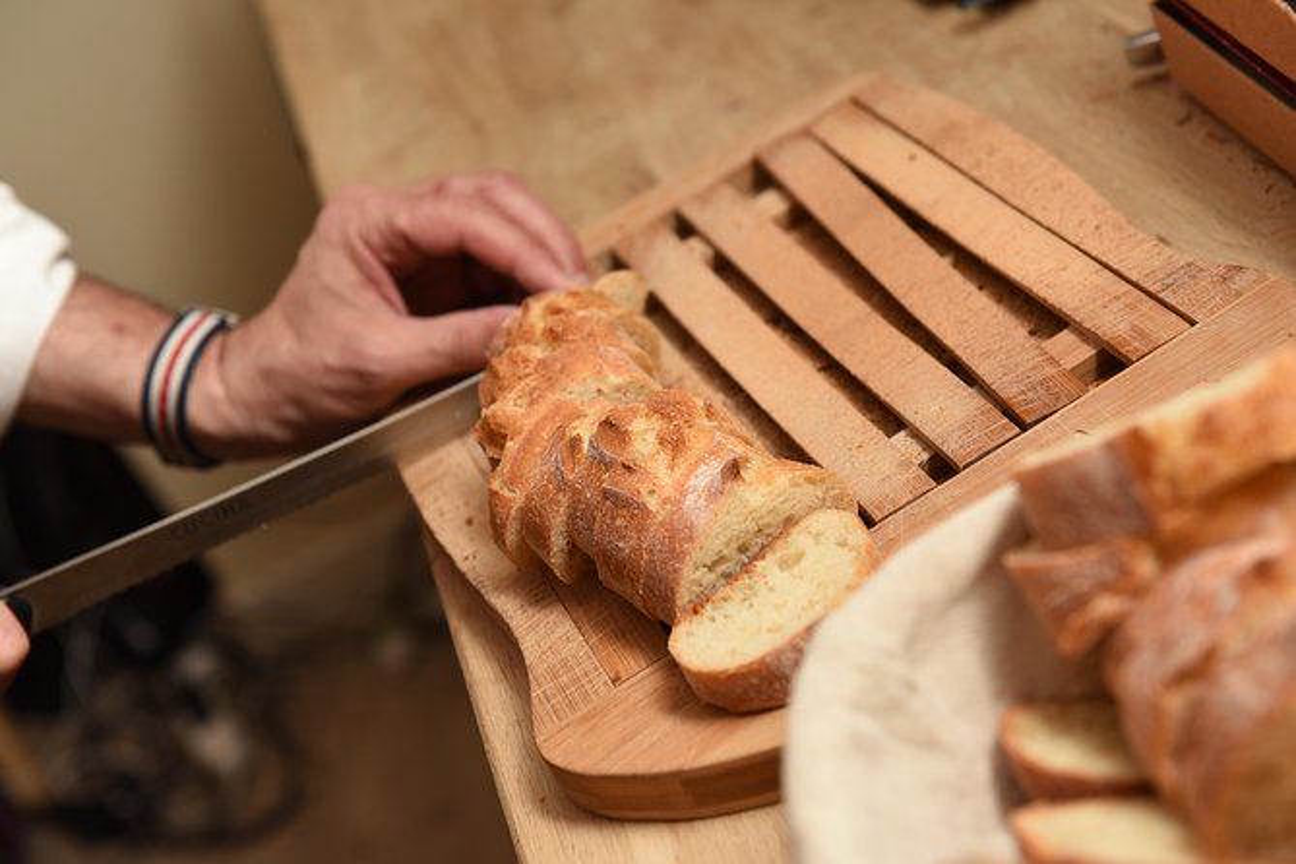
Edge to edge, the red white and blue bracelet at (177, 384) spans 2.3 centimetres.
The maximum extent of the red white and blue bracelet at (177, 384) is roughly 7.7 centimetres.
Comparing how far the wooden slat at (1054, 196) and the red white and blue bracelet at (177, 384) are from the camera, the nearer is the wooden slat.
